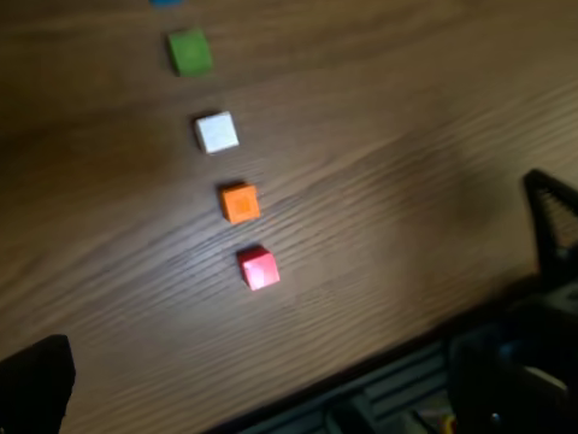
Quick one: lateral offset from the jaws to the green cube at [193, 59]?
Left 6.3 centimeters.
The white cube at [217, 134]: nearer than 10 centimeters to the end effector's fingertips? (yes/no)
No.
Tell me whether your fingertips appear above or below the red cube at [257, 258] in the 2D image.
Below.
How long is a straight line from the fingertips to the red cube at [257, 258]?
22.5 centimeters.
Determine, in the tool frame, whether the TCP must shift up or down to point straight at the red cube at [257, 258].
Down.
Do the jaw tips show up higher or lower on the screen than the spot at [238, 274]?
Lower.
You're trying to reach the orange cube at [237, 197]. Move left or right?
Left.
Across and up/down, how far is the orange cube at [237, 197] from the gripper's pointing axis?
Left 2.8 centimeters, down 5.0 centimeters.
